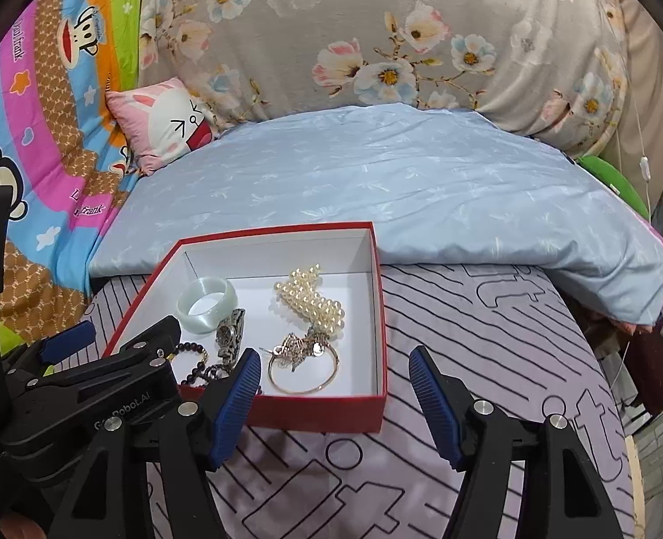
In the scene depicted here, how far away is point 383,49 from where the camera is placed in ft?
2.33

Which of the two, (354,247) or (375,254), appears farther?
(354,247)

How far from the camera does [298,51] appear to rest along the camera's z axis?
0.73 meters

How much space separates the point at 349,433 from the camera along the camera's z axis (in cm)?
17.4

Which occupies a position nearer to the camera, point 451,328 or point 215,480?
point 215,480

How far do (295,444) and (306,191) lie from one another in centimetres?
35.0

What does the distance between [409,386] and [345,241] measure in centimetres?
15.7

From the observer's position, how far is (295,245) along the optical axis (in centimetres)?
29.5

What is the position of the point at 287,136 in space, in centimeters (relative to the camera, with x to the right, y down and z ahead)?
(-12.9, -39.2, 74.6)

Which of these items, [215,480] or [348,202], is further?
[348,202]

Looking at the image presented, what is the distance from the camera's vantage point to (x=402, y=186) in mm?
410

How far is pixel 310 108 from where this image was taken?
0.91 m

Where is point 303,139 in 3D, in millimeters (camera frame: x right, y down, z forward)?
(-76, -357, 701)

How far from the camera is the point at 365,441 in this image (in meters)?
0.17

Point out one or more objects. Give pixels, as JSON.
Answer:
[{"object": "pearl strand", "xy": [311, 301]}, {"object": "pale green bangle", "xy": [207, 304]}]

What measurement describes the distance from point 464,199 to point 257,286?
0.31 m

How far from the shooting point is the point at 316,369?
22.2cm

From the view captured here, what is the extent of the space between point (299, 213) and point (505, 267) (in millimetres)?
276
